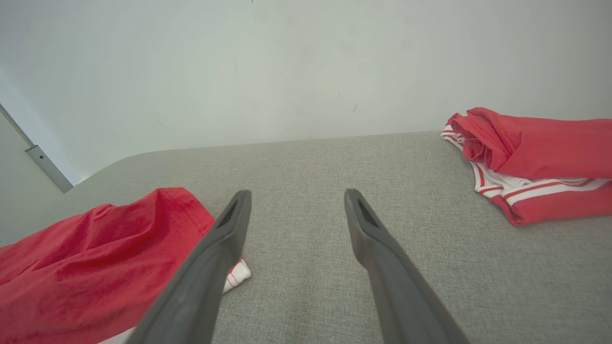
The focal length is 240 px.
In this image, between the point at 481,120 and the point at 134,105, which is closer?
the point at 481,120

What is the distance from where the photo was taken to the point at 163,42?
527 mm

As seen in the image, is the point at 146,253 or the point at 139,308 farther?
the point at 146,253

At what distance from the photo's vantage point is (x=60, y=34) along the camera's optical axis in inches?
22.89

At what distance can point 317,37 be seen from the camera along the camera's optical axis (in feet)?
1.456

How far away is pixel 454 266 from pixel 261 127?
19.68 inches

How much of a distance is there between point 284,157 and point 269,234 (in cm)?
15.1

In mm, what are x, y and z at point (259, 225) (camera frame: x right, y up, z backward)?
(-45, -55, -233)

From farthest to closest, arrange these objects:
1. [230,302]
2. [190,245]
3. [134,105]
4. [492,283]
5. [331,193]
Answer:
[134,105]
[331,193]
[190,245]
[230,302]
[492,283]

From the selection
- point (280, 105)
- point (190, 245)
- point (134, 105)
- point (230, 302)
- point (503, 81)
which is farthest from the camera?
point (134, 105)

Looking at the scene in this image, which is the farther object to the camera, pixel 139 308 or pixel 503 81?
pixel 503 81

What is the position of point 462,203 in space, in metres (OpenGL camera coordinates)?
(0.139, -0.030, -0.207)

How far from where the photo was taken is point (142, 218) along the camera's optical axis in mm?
210

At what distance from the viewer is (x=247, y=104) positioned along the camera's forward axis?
0.556 m

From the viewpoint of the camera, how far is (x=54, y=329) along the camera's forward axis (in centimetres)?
15.4

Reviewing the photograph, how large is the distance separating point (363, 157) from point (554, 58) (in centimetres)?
38.4

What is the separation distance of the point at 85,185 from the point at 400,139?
58.2cm

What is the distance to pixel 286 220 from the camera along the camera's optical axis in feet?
0.764

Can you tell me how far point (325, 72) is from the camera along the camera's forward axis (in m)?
0.475

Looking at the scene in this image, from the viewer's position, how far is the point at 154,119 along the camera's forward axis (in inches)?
25.84

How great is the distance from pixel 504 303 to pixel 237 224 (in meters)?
0.169

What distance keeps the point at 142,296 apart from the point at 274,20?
474 millimetres

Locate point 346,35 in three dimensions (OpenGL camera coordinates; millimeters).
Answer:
(76, 249, -429)
